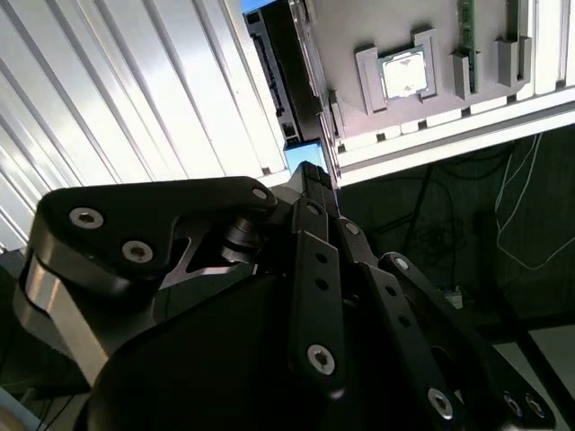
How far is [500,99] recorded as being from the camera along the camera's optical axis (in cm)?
31.8

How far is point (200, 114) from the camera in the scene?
0.34m

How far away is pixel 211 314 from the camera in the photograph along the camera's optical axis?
73 millimetres

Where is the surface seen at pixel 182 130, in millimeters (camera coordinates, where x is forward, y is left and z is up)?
(353, 103, 83)

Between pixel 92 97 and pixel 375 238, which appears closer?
pixel 92 97

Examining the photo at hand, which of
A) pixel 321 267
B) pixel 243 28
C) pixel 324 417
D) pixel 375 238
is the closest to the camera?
pixel 324 417

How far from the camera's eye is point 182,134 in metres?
0.36

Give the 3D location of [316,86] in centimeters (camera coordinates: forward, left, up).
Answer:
(19.1, -1.6, 6.9)

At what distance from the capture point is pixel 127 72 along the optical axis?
32.7cm

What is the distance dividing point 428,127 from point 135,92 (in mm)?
281

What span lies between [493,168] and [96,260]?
1.43 metres

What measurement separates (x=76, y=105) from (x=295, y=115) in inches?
10.67

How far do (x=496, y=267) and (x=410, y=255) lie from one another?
1.248 feet

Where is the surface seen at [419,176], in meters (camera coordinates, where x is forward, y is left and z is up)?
(1.274, -0.477, 0.134)

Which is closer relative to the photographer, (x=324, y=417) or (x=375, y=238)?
(x=324, y=417)

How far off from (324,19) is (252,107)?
0.10 meters

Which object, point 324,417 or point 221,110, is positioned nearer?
point 324,417

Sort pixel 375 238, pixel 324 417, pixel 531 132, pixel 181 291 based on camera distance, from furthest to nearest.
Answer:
pixel 181 291, pixel 375 238, pixel 531 132, pixel 324 417

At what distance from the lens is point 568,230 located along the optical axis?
1.39 m

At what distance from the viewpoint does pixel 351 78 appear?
0.31 meters

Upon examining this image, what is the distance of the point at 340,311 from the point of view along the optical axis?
81 mm

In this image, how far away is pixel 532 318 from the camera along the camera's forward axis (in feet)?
5.42

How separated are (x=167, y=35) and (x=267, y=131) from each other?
0.397 feet
